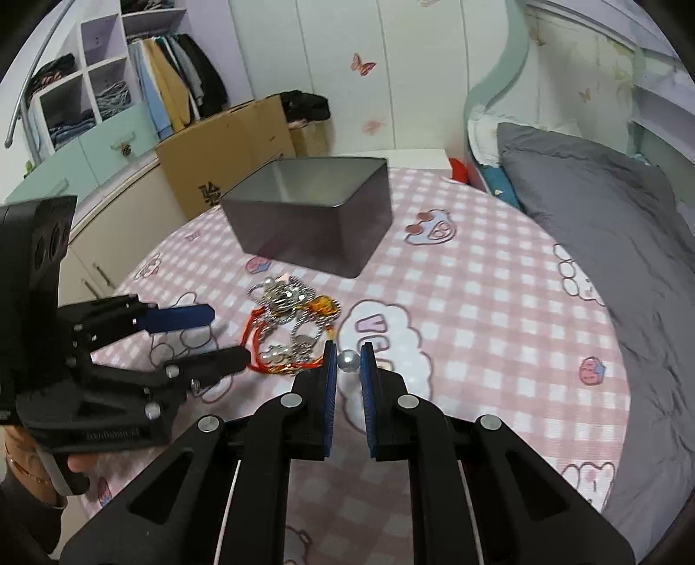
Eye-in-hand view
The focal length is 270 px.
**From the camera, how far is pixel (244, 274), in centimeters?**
approx. 24.9cm

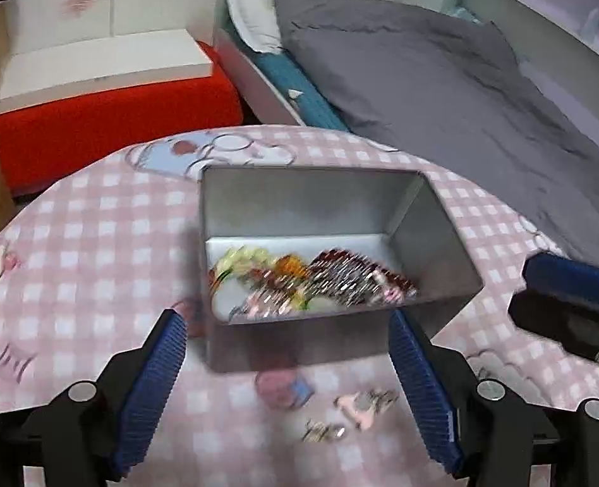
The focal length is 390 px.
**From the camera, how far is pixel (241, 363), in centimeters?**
approx. 19.3cm

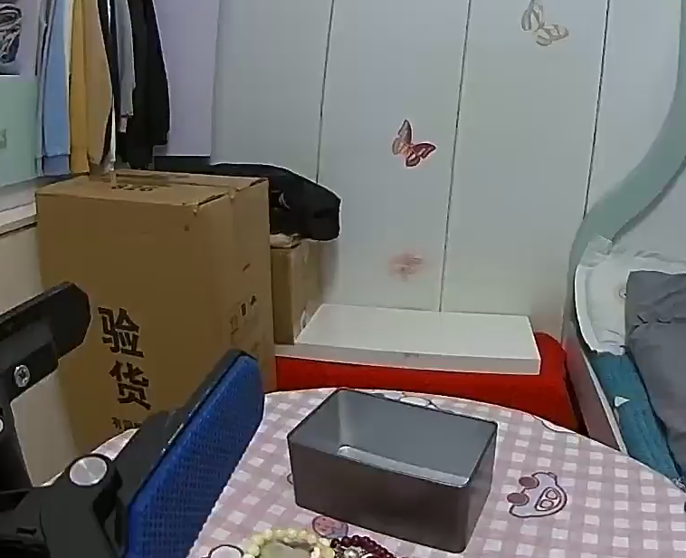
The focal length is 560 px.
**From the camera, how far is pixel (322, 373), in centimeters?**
approx. 141.6cm

